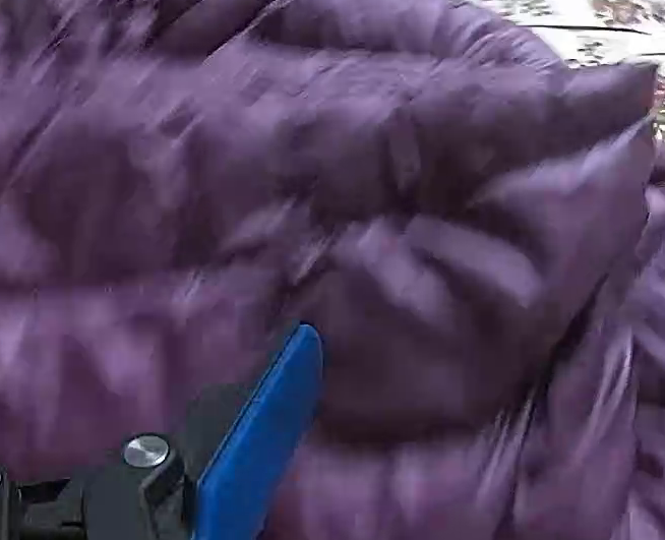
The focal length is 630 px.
[request] I'd like the distance from the camera to point <622, 456>. Give it in mm. Just the number.
[reply] 138
[request] Can you see the jacket? (yes/no)
[reply] yes
